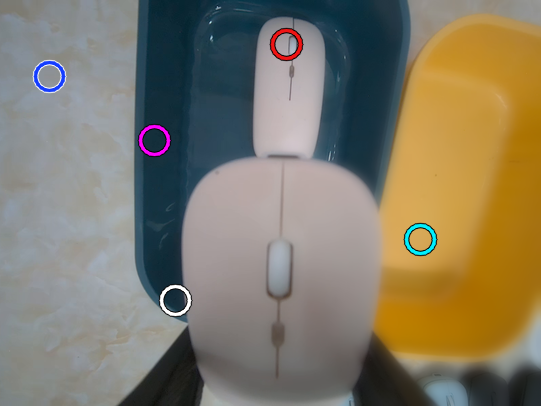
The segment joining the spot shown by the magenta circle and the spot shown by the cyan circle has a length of 10 in.
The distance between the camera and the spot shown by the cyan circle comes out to 9 in.
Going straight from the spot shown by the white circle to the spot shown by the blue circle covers 8 in.
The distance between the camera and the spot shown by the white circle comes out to 7 in.
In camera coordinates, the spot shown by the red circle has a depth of 7 in.
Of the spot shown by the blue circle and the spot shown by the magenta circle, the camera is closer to the spot shown by the magenta circle.
